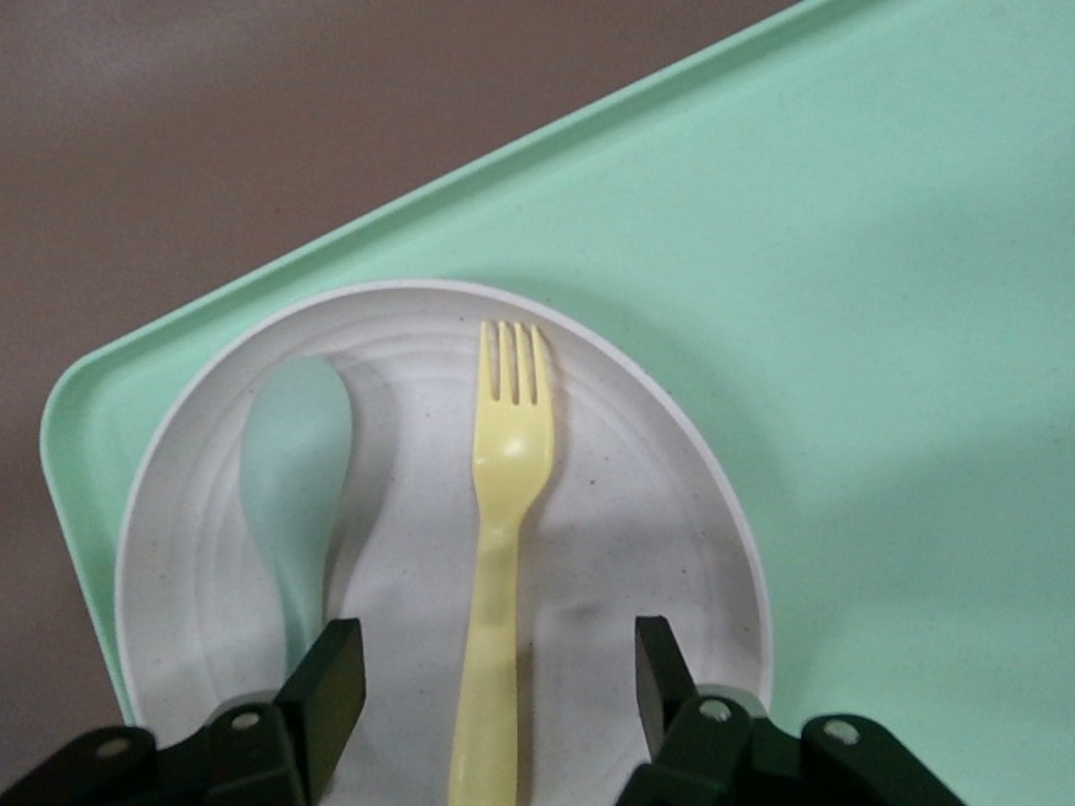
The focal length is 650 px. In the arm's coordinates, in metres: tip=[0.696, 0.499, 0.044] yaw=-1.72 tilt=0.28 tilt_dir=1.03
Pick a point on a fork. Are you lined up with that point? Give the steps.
Fork: at (504, 521)
Going straight down, the gripper lands at: (534, 600)
Gap right in the image ≈ -0.006 m
Gap up in the image ≈ 0.025 m
Image right, in the arm's axes = (cos(yaw), sin(yaw)) = (cos(-1.72), sin(-1.72)) = (-0.149, -0.989)
Image up, in the arm's axes = (-sin(yaw), cos(yaw)) = (0.989, -0.149)
Move = gap right × image right + gap up × image up = -0.006 × (-0.149, -0.989) + 0.025 × (0.989, -0.149) = (0.026, 0.002) m
Target = tip + move = (0.696, 0.499) + (0.026, 0.002) = (0.722, 0.501) m
Distance to move = √(0.026² + 0.002²) = 0.026 m
Lined up (within 0.02 m)? 0.026 ≥ 0.02, so no
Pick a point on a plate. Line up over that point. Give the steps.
Plate: at (637, 556)
Going straight down, the gripper lands at: (534, 600)
Gap right in the image ≈ 0.031 m
Gap up in the image ≈ 0.015 m
Image right, in the arm's axes = (cos(yaw), sin(yaw)) = (cos(-1.72), sin(-1.72)) = (-0.149, -0.989)
Image up, in the arm's axes = (-sin(yaw), cos(yaw)) = (0.989, -0.149)
Move = gap right × image right + gap up × image up = 0.031 × (-0.149, -0.989) + 0.015 × (0.989, -0.149) = (0.010, -0.033) m
Target = tip + move = (0.696, 0.499) + (0.010, -0.033) = (0.706, 0.466) m
Distance to move = √(0.010² + (-0.033)²) = 0.034 m
Lined up before moving (within 0.02 m)? 0.034 ≥ 0.02, so no
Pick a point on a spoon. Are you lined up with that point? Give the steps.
Spoon: at (301, 471)
Going straight down, the gripper lands at: (534, 600)
Gap right in the image ≈ -0.063 m
Gap up in the image ≈ 0.041 m
Image right, in the arm's axes = (cos(yaw), sin(yaw)) = (cos(-1.72), sin(-1.72)) = (-0.149, -0.989)
Image up, in the arm's axes = (-sin(yaw), cos(yaw)) = (0.989, -0.149)
Move = gap right × image right + gap up × image up = -0.063 × (-0.149, -0.989) + 0.041 × (0.989, -0.149) = (0.050, 0.056) m
Target = tip + move = (0.696, 0.499) + (0.050, 0.056) = (0.746, 0.555) m
Distance to move = √(0.050² + 0.056²) = 0.075 m
Lined up (within 0.02 m)? 0.075 ≥ 0.02, so no
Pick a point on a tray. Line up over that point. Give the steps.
Tray: at (872, 334)
Going straight down, the gripper lands at: (534, 600)
Gap right in the image ≈ 0.097 m
Gap up in the image ≈ 0.077 m
Image right, in the arm's axes = (cos(yaw), sin(yaw)) = (cos(-1.72), sin(-1.72)) = (-0.149, -0.989)
Image up, in the arm's axes = (-sin(yaw), cos(yaw)) = (0.989, -0.149)
Move = gap right × image right + gap up × image up = 0.097 × (-0.149, -0.989) + 0.077 × (0.989, -0.149) = (0.062, -0.107) m
Target = tip + move = (0.696, 0.499) + (0.062, -0.107) = (0.758, 0.392) m
Distance to move = √(0.062² + (-0.107)²) = 0.124 m
Lined up before moving (within 0.02 m)? 0.124 ≥ 0.02, so no
